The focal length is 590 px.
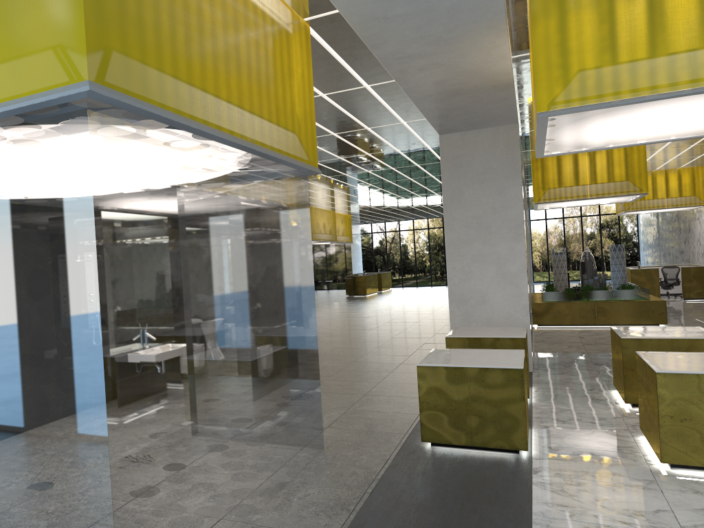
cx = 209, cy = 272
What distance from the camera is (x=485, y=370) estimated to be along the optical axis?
7.58 meters

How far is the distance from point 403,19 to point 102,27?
4161 millimetres

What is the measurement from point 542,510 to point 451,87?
6.63m

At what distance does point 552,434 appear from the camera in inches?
327

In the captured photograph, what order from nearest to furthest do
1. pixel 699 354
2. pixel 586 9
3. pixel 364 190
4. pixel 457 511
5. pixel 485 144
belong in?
pixel 457 511 < pixel 586 9 < pixel 699 354 < pixel 485 144 < pixel 364 190

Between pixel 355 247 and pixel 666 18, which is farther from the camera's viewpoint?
pixel 355 247

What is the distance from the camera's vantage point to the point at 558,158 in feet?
62.4

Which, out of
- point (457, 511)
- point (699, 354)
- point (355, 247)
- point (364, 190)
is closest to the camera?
point (457, 511)

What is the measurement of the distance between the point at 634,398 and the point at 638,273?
21831 mm

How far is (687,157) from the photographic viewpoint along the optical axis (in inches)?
900

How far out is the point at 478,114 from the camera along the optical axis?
11.6 m

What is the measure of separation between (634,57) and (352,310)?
83.0 feet

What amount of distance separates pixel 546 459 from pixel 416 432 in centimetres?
182

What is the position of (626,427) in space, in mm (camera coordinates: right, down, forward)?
(5965, 2220, 8400)

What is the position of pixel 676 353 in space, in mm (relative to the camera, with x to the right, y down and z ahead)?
(6158, 1058, 7747)

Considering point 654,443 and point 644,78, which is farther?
point 654,443

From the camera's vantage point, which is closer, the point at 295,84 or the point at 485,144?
the point at 295,84

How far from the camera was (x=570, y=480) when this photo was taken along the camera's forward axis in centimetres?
660

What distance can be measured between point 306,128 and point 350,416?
4.88 meters

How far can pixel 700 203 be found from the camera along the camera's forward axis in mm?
25801

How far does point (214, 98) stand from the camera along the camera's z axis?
18.3 feet

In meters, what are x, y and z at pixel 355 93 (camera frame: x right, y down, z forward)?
(2.89, -3.53, 11.53)

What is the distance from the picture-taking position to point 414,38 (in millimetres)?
7367
